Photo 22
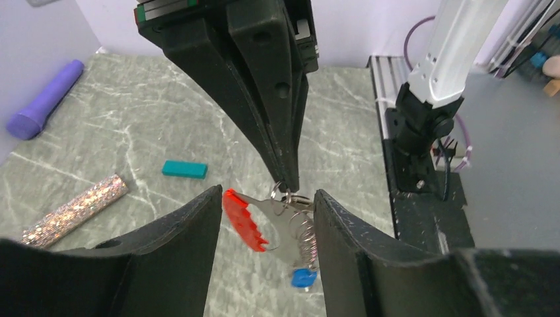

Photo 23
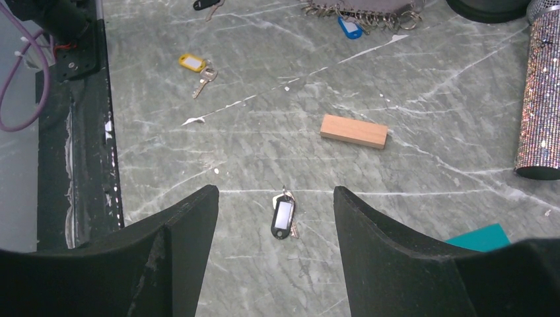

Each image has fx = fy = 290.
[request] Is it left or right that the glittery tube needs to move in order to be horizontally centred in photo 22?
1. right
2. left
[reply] 1.
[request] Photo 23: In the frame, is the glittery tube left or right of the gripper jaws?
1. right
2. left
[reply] 1.
